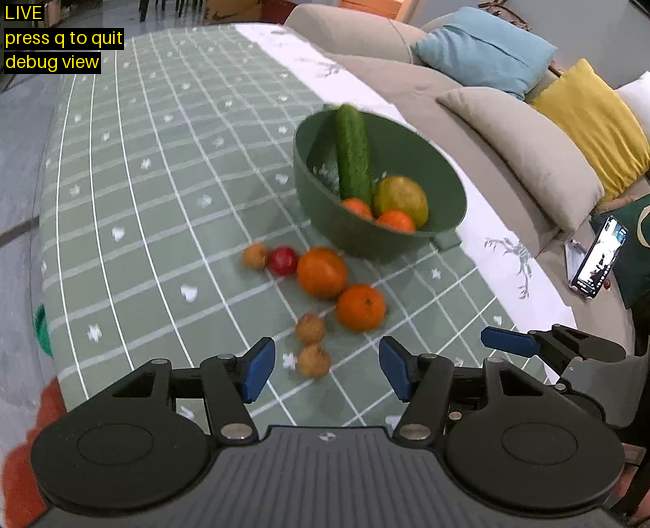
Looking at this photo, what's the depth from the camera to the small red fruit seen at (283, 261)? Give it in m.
0.267
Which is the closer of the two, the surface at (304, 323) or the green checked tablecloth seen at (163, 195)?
surface at (304, 323)
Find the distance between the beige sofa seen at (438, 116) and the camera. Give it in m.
0.580
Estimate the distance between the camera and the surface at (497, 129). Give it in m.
0.530
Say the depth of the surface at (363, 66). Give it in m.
0.651
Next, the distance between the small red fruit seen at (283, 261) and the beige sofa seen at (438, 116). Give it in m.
0.541
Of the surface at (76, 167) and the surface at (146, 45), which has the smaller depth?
surface at (76, 167)
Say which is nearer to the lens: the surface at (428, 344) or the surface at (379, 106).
surface at (428, 344)
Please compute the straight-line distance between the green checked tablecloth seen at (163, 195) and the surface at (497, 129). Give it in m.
0.641
